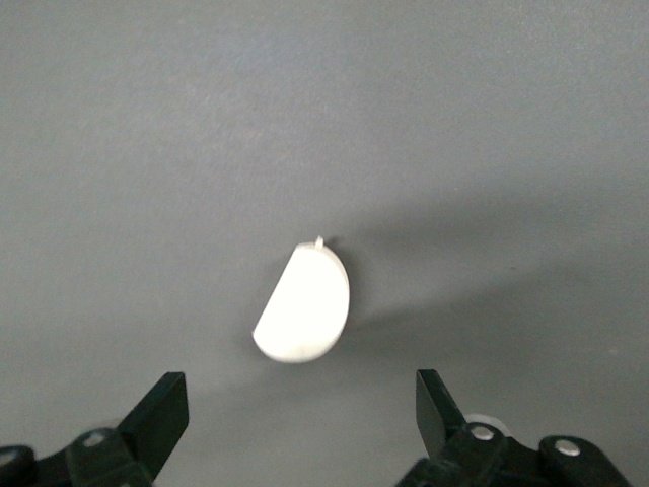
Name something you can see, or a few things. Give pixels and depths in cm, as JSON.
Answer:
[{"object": "bun", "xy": [303, 302], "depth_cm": 22.2}]

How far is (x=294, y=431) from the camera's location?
0.857ft

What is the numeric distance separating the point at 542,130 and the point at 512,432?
19.1cm

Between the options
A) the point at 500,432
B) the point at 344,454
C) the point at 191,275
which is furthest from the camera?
the point at 344,454

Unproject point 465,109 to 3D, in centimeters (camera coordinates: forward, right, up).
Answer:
(21.9, 7.7, 7.8)

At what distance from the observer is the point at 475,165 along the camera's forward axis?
225 mm

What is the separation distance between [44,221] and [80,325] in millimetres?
69

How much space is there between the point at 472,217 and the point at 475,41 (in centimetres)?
9.7

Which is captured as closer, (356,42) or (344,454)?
(356,42)

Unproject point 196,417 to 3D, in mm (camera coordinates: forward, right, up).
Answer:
(262, -88, -114)

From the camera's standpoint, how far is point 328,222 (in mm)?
234

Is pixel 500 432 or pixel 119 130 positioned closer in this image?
pixel 500 432

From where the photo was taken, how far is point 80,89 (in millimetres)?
224

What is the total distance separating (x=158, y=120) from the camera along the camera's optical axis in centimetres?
22.6

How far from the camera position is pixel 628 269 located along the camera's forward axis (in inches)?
9.18

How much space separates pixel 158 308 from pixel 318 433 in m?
0.133

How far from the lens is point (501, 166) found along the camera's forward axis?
22.4cm

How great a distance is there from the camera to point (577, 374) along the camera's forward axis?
24.7 centimetres
